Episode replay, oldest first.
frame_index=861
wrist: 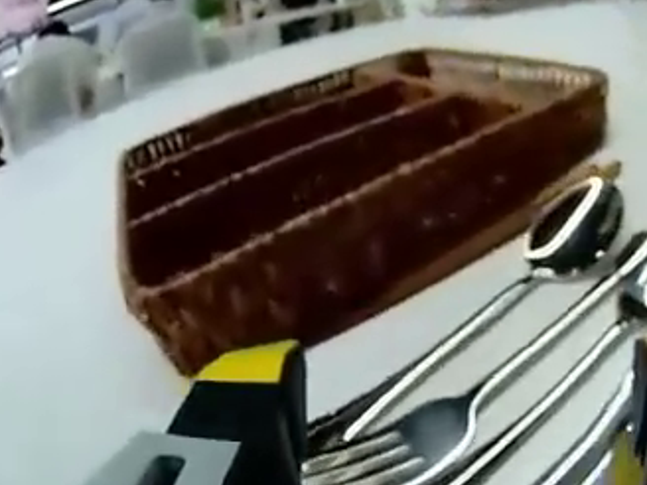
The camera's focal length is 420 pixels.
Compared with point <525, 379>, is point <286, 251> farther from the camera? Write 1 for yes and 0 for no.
1
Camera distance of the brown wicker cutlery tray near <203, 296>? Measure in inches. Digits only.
6.4
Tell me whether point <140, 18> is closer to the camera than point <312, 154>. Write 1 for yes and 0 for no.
0
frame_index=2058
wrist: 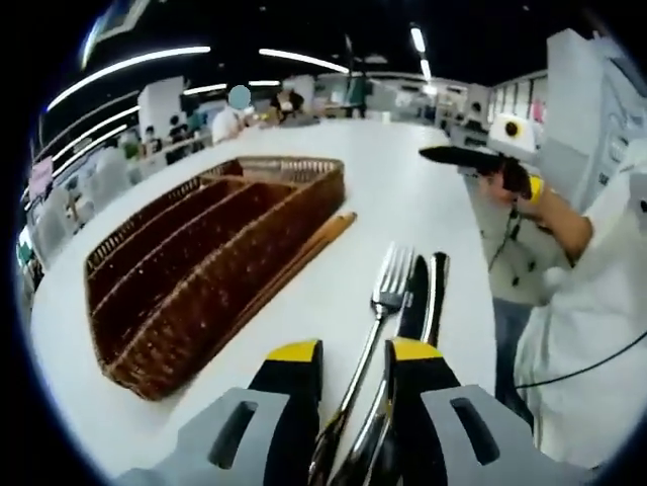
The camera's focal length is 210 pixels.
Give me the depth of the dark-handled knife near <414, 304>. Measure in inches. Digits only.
6.2
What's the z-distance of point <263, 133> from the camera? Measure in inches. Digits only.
39.1
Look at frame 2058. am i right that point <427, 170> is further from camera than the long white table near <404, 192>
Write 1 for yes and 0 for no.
1
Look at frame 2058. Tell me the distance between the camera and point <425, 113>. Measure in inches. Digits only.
148.5
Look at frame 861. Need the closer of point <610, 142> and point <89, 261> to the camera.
point <610, 142>
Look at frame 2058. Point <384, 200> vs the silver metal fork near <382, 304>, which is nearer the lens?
silver metal fork near <382, 304>
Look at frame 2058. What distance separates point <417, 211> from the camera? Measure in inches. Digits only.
10.6
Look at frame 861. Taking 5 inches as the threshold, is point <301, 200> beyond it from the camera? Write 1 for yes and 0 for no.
1
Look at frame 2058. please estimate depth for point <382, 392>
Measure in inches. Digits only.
4.1
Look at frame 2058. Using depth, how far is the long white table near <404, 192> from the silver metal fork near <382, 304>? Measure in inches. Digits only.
8.5
